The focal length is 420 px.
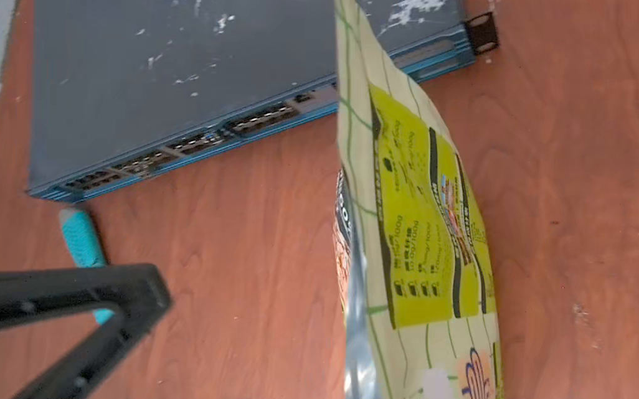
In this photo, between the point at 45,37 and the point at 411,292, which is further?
the point at 45,37

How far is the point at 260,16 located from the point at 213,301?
0.231 meters

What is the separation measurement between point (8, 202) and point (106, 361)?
0.533 m

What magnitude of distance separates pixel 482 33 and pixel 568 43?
6.2cm

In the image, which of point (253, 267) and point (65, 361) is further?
point (253, 267)

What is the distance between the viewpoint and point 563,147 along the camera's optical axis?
0.266 metres

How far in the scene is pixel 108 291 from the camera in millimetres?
143

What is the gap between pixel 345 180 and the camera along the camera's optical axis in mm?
100

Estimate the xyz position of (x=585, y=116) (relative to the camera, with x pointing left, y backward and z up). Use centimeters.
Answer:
(-18.4, -26.3, 5.4)

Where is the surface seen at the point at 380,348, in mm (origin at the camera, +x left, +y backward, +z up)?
(-14, -95, -33)

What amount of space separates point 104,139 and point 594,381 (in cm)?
44.9

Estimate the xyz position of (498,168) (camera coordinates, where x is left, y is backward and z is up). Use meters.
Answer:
(-0.130, -0.287, 0.021)

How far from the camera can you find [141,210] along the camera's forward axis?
0.464 metres

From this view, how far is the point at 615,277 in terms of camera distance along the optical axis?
9.23 inches

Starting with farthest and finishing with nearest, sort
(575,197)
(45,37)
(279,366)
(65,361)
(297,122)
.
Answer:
1. (45,37)
2. (297,122)
3. (279,366)
4. (575,197)
5. (65,361)

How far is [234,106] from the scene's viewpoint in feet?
1.204

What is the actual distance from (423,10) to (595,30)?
0.123 m

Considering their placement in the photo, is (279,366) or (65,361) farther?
(279,366)

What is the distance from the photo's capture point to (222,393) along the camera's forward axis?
0.372 m

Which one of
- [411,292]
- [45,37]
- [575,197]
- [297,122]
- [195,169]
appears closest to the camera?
[411,292]

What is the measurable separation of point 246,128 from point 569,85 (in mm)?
262

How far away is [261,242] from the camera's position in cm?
38.2

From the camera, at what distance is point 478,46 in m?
0.301
